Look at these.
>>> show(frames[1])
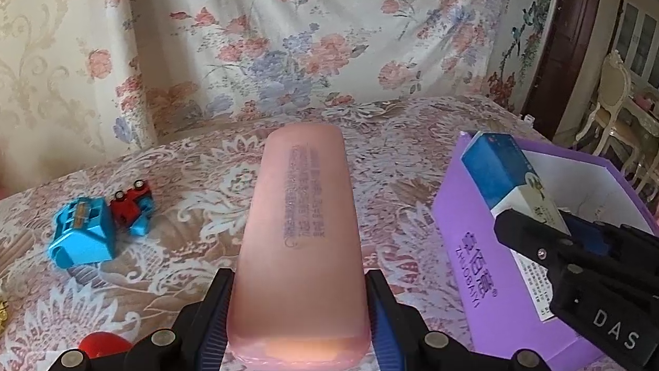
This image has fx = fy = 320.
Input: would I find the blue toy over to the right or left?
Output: Left
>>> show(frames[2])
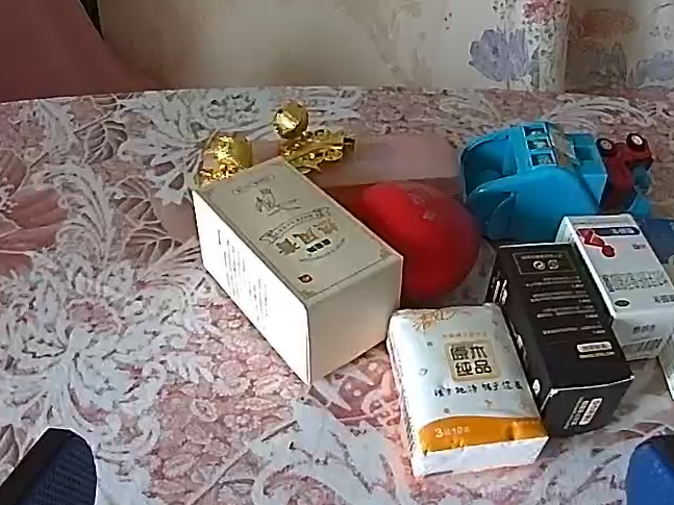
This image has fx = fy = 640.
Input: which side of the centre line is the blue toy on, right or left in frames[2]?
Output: Right
